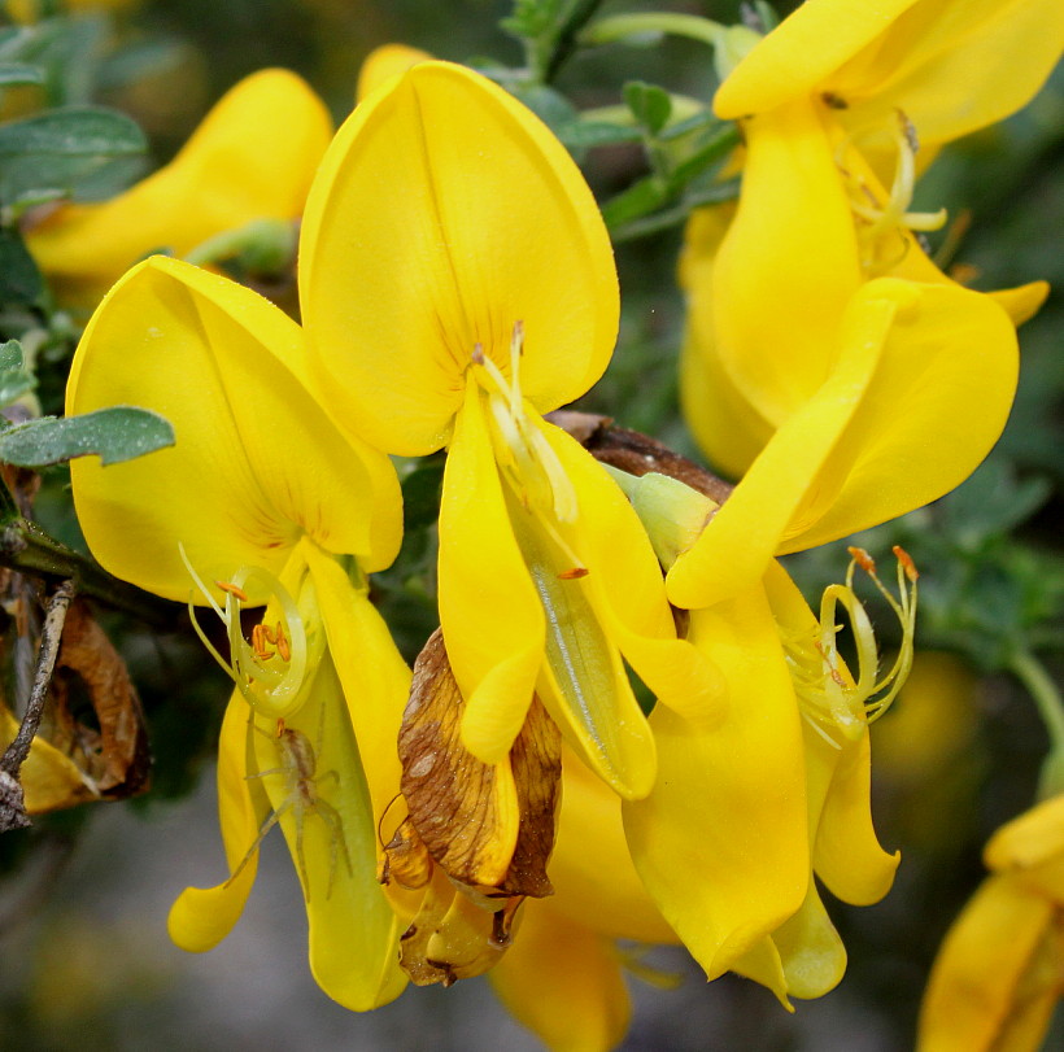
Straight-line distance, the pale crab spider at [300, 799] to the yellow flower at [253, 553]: 1 centimeter.
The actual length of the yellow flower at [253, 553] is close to 3 centimeters.
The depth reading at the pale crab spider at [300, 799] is 9 centimeters.
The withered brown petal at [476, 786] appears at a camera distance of 8 centimeters.
